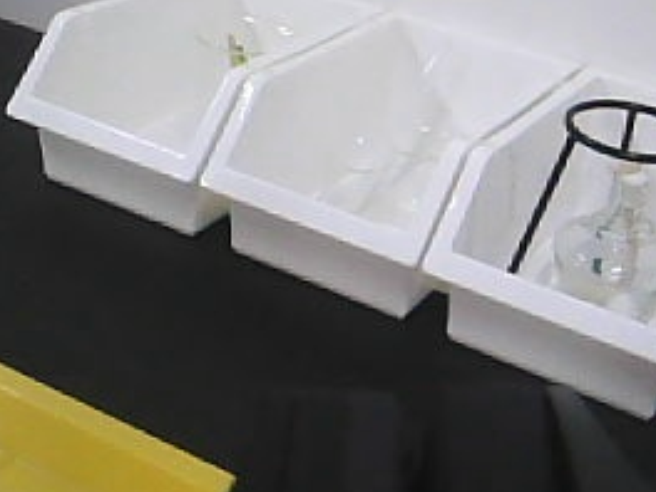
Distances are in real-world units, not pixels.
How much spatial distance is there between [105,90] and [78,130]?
8.9 centimetres

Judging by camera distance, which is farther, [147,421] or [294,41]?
[294,41]

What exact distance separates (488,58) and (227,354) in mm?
312

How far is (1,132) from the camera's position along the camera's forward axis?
36.62 inches

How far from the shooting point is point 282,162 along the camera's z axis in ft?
2.673

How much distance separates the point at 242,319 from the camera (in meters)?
0.736

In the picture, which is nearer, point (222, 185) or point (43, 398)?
point (43, 398)

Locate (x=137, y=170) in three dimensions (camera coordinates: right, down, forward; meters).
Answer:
(-0.123, -0.049, 0.806)

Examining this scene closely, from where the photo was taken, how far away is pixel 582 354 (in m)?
0.679

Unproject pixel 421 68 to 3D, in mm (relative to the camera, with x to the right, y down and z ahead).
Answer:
(69, -132, 905)

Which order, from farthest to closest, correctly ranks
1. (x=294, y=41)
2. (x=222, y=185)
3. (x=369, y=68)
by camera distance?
1. (x=294, y=41)
2. (x=369, y=68)
3. (x=222, y=185)

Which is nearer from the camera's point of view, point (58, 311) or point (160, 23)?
point (58, 311)

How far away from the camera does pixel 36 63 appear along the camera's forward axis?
0.833m

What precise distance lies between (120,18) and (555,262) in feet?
1.183

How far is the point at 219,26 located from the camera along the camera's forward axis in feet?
3.179

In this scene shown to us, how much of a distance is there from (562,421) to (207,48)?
87.9 cm

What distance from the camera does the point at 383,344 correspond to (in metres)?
0.724

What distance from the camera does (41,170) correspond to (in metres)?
0.880

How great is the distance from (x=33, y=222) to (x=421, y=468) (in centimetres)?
74.5

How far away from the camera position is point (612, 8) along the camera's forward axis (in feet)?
2.688

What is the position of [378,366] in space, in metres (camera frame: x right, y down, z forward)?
(0.029, 0.069, 0.704)

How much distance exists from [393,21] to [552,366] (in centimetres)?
31.7

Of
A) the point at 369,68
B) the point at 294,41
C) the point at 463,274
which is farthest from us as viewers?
the point at 294,41
